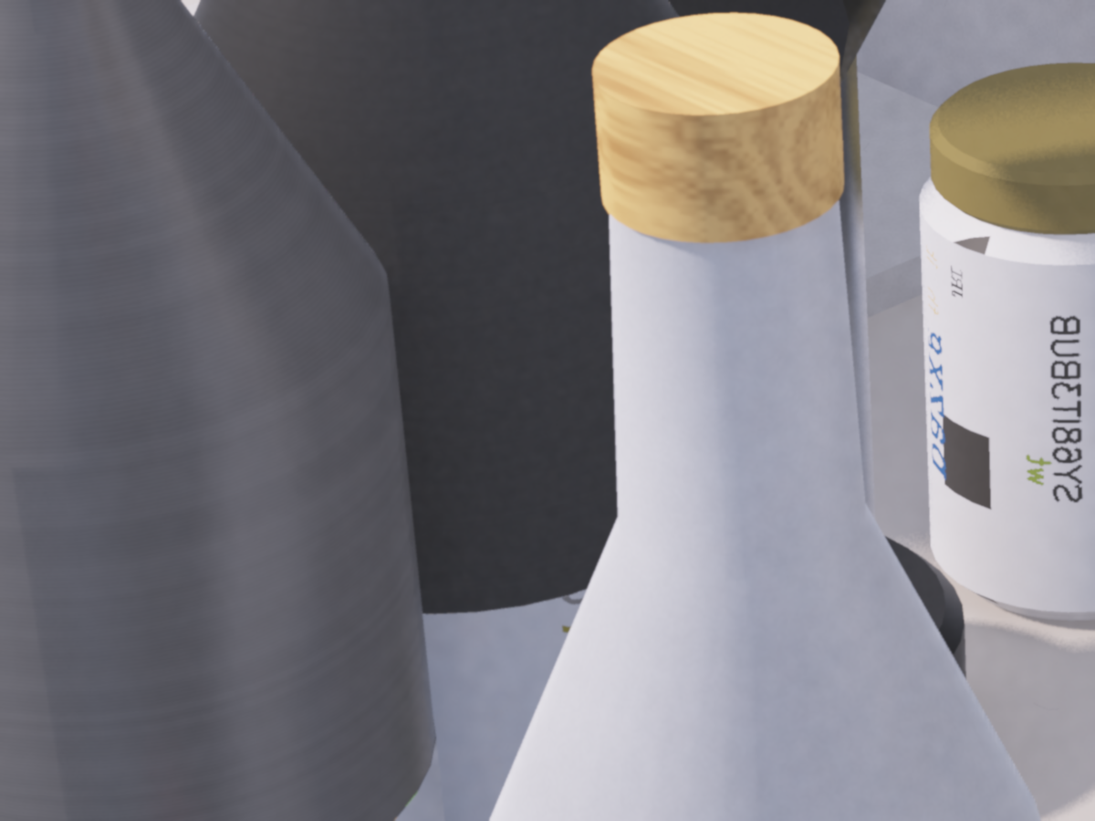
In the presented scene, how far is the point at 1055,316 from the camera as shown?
35.37 inches

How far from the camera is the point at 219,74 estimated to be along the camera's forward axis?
22.80 inches

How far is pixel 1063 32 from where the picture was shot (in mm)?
1109

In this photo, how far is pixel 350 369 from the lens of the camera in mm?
582

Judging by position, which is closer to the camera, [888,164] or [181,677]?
[181,677]

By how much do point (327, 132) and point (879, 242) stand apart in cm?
47.6

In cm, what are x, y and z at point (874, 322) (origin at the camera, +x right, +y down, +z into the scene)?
(8.6, -2.3, 107.9)

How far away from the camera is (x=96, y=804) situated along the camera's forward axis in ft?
1.933

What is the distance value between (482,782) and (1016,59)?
49.4 centimetres

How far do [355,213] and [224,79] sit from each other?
59mm

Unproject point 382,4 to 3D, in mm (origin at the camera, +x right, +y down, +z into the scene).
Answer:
(-25, -63, 631)

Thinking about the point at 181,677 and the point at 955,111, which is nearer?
the point at 181,677

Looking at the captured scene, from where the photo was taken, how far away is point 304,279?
579 millimetres

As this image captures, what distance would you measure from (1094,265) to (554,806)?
38.8 centimetres

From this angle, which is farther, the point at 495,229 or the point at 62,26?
the point at 495,229

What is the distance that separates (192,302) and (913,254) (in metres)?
0.541

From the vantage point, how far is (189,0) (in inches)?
51.44

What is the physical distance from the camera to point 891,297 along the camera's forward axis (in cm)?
108.4

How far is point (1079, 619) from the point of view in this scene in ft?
3.090

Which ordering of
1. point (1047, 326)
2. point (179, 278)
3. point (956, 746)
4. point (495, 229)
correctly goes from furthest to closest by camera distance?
point (1047, 326), point (495, 229), point (179, 278), point (956, 746)

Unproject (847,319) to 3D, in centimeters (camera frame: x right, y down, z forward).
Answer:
(3.7, -1.1, 51.0)

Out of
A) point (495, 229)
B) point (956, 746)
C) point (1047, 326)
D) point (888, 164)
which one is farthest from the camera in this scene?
point (888, 164)

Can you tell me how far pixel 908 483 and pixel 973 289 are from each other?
10.7 cm
